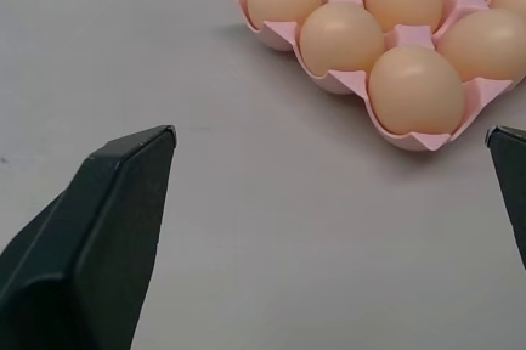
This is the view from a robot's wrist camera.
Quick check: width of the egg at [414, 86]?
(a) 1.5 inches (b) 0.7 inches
(a) 1.5 inches
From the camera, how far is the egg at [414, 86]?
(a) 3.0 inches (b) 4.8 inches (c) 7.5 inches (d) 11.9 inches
(c) 7.5 inches
